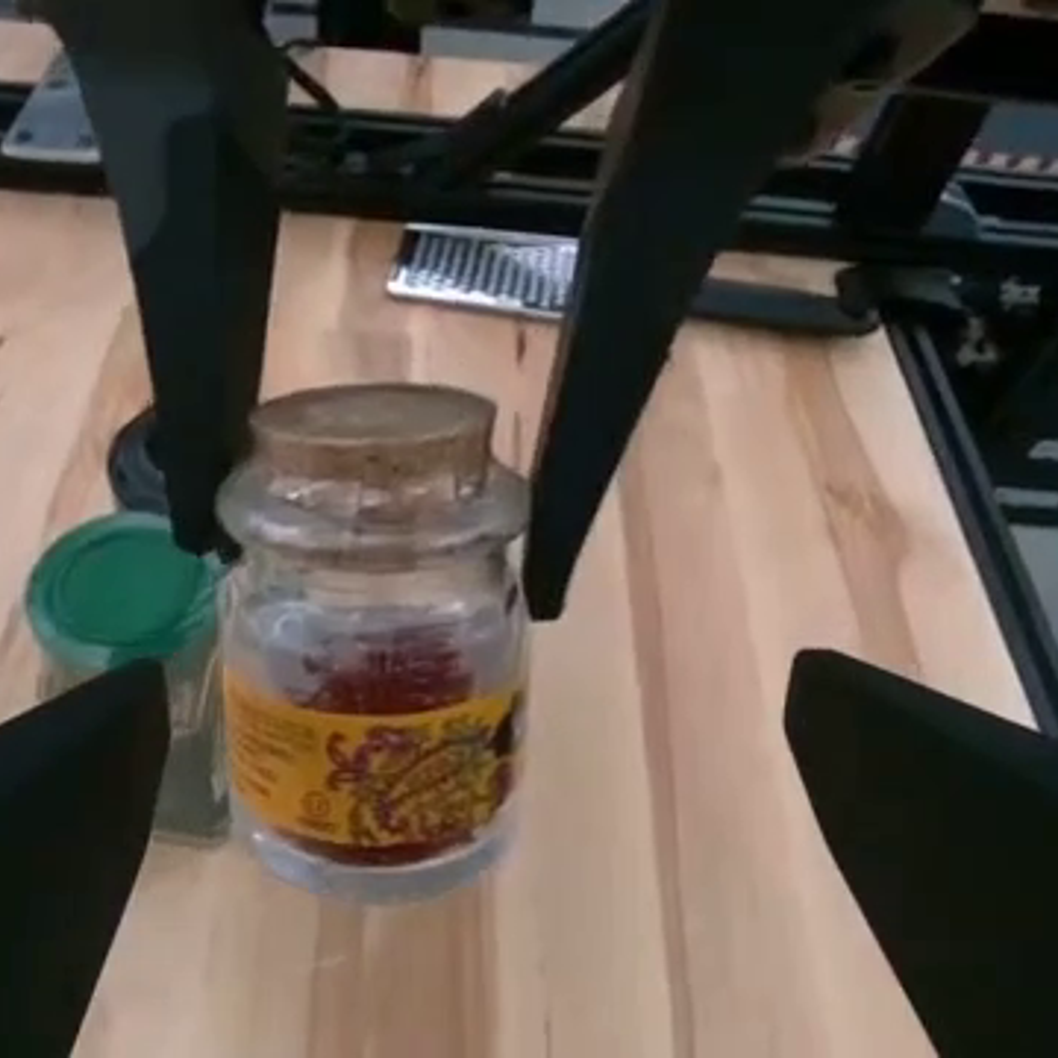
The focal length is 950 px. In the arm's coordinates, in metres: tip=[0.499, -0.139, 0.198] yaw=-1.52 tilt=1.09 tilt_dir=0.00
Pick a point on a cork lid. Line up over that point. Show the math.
Cork lid: at (374, 433)
Spot straight below the gripper: (476, 716)
Error right in the image: about -0.014 m
Error up in the image: about 0.021 m
Image right, in the arm's axes = (cos(yaw), sin(yaw)) = (cos(-1.52), sin(-1.52)) = (0.051, -0.999)
Image up, in the arm's axes = (-sin(yaw), cos(yaw)) = (0.999, 0.051)
Move = error right * image right + error up * image up = -0.014 * (0.051, -0.999) + 0.021 * (0.999, 0.051) = (0.020, 0.015) m
New position = tip + move = (0.499, -0.139) + (0.020, 0.015) = (0.519, -0.124) m
Length of the move = sqrt(0.020^2 + 0.015^2) = 0.025 m
Already lined up (within 0.02 m)? 0.025 >= 0.02, so no
